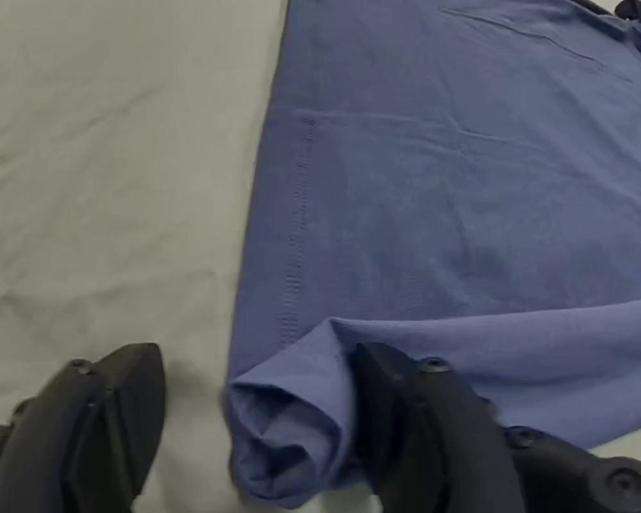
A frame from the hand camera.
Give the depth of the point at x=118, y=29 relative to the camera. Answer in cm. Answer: 16.4
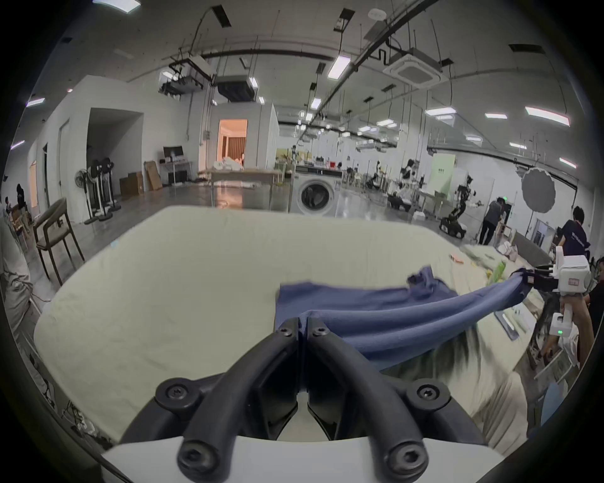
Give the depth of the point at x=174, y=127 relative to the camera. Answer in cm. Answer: 403.7
